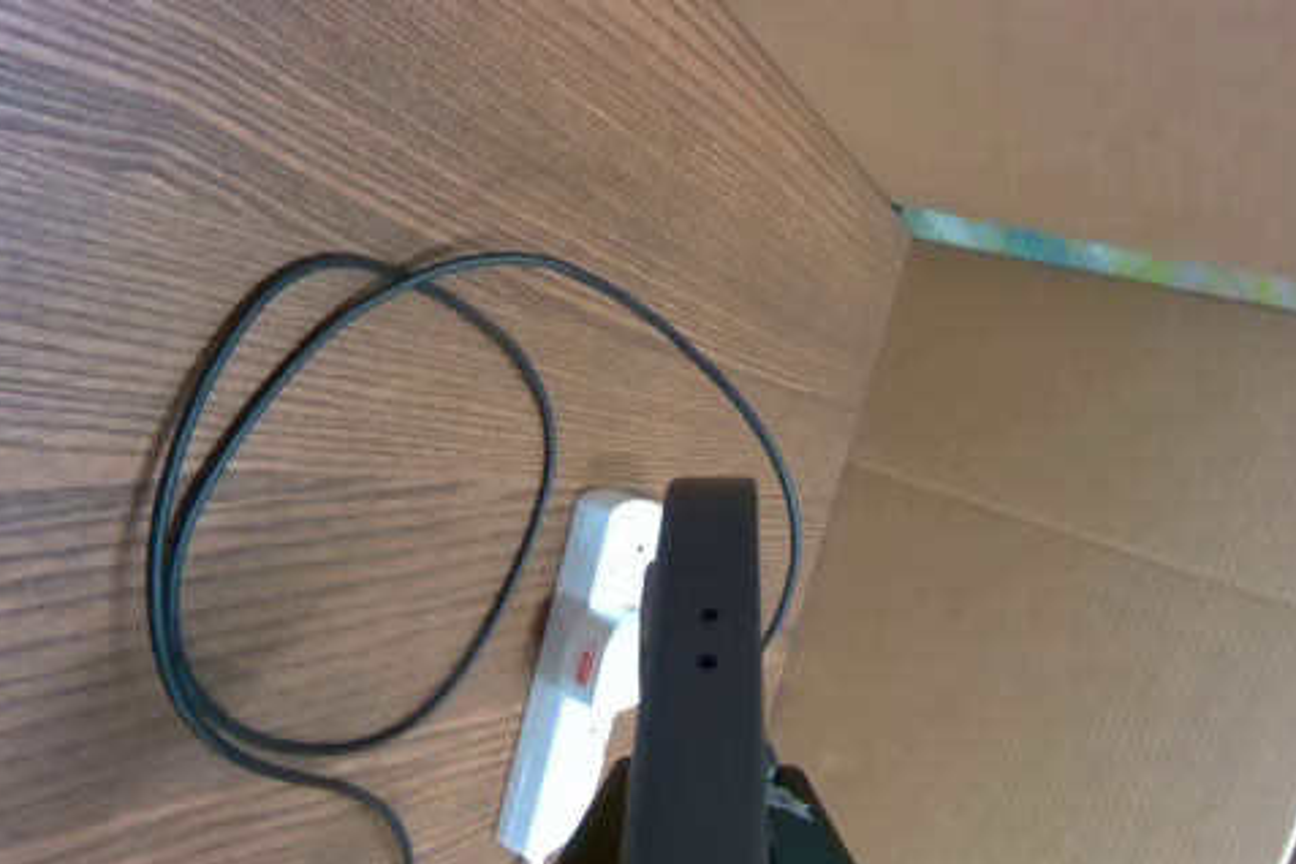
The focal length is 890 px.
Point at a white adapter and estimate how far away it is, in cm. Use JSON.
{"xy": [588, 667], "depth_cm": 44.1}
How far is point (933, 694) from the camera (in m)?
0.78
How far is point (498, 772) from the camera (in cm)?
47.4
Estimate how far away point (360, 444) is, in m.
0.33
